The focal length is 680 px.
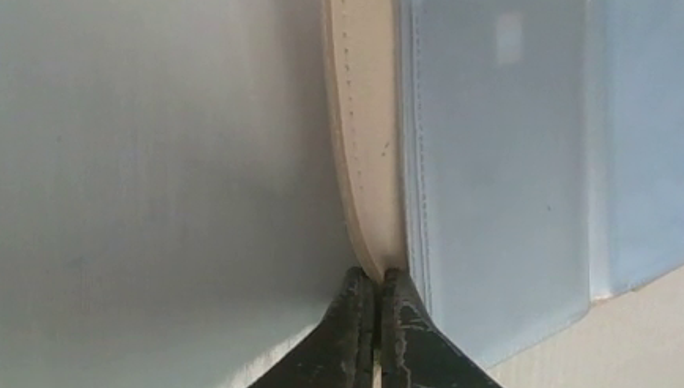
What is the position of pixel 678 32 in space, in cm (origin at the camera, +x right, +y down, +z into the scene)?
(9.3, -4.5, 18.1)

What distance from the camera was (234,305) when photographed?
0.459 feet

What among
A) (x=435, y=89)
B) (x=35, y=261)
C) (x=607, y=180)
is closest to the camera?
(x=35, y=261)

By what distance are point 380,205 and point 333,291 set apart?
27 mm

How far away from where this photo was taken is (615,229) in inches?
7.17

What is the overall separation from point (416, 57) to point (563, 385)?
0.402ft

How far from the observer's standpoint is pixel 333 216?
149 millimetres

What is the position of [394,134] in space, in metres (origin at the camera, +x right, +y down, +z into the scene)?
(0.011, -0.012, 0.136)

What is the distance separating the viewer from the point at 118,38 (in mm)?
119

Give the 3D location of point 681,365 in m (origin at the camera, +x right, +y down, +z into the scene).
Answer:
(0.125, 0.063, 0.239)

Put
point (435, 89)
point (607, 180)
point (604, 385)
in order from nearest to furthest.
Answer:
point (435, 89), point (607, 180), point (604, 385)

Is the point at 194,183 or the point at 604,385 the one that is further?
the point at 604,385

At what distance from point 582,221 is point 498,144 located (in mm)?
40

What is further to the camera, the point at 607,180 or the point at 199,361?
the point at 607,180

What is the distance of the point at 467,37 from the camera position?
0.142 meters

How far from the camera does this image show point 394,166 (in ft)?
0.450

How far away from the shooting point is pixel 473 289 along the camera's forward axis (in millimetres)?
157

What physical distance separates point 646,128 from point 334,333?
0.397 ft

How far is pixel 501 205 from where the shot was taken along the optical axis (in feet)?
0.512

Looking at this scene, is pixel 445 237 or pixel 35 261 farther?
pixel 445 237

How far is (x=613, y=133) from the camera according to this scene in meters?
0.175

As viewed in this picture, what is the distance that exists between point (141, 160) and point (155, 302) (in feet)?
0.090

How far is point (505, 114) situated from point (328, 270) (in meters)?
0.053
